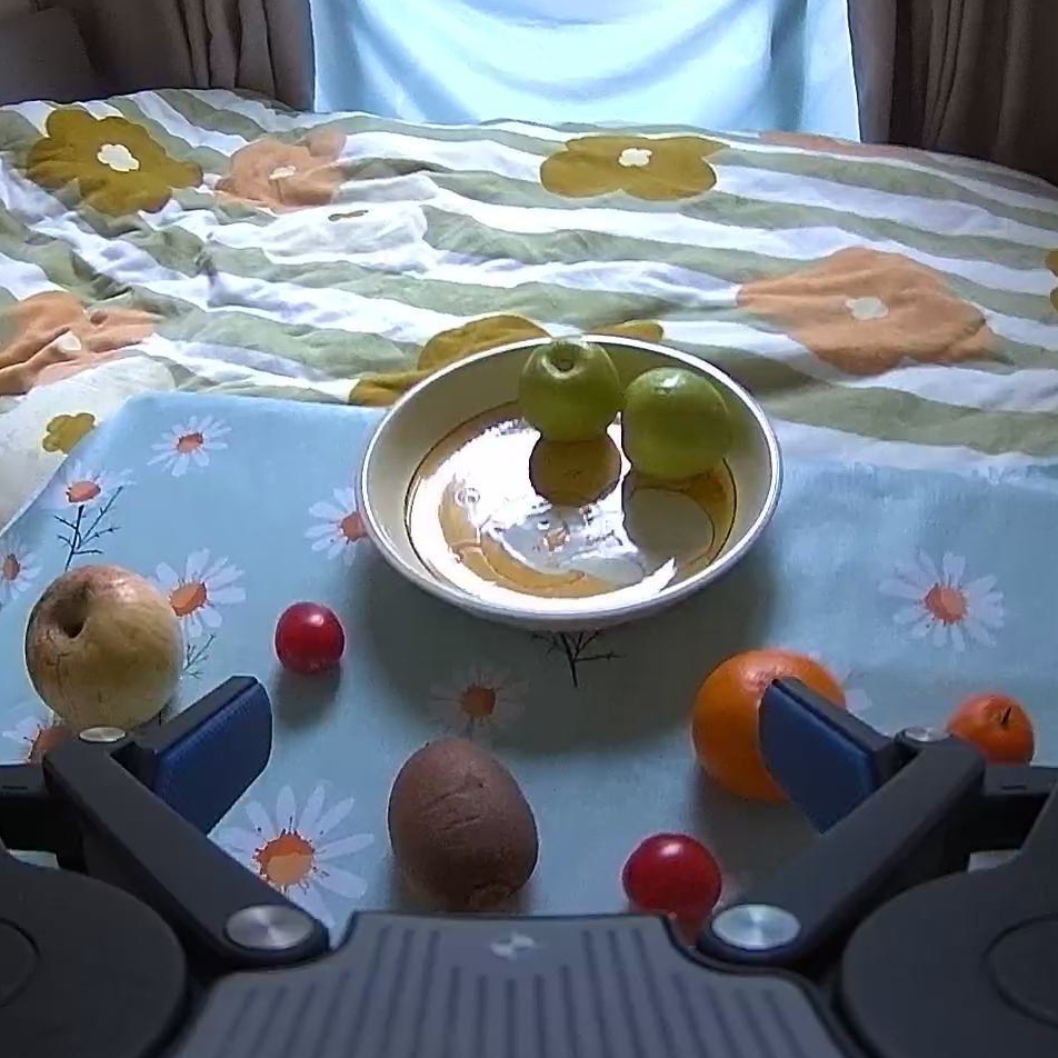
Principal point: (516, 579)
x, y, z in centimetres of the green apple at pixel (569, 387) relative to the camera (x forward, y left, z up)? [40.4, -3.0, 5.2]
